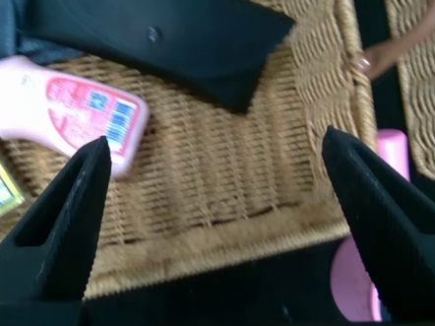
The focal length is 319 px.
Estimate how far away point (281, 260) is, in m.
0.25
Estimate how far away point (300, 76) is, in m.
0.24
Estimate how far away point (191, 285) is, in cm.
23.2
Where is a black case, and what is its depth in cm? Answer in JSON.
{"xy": [167, 36], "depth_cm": 19.8}
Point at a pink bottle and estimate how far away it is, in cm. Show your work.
Position in the image: (59, 105)
Opposite edges: (33, 140), (57, 71)
Apparent span = sqrt((57 - 33)^2 + (140 - 71)^2) = 73 px
True span ≈ 4.4 cm
Depth = focal length * true span / apparent span = 319 * 4.4 / 73 = 19.2 cm
